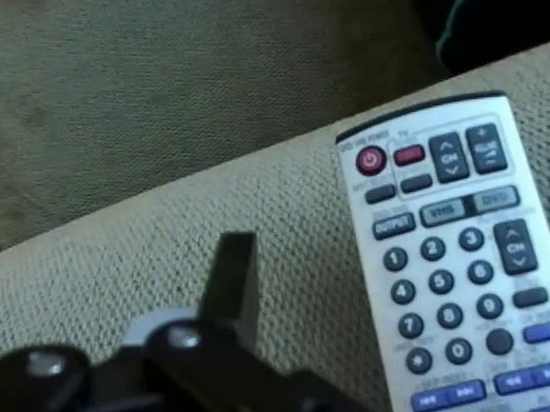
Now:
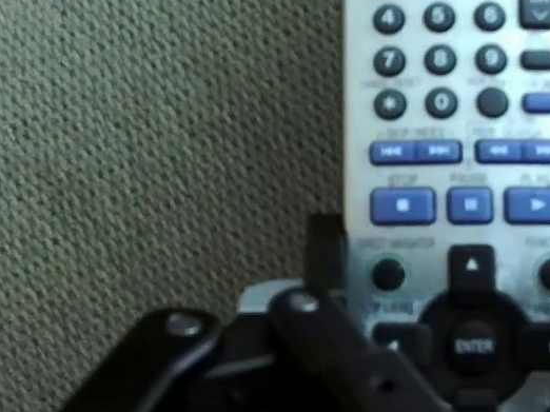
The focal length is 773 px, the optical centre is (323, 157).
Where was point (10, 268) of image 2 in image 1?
out of view
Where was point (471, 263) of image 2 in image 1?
out of view
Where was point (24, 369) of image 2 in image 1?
out of view
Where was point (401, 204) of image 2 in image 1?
out of view
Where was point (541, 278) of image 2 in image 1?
out of view
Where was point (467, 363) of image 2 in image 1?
out of view
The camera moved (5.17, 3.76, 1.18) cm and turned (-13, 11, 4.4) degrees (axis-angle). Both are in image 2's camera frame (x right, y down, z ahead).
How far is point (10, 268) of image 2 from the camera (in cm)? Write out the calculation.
Match in image 1: out of view, so can't triangulate
Estimated depth: about 20.0 cm
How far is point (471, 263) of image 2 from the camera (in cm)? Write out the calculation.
Match in image 1: out of view, so can't triangulate
Estimated depth: about 15.2 cm
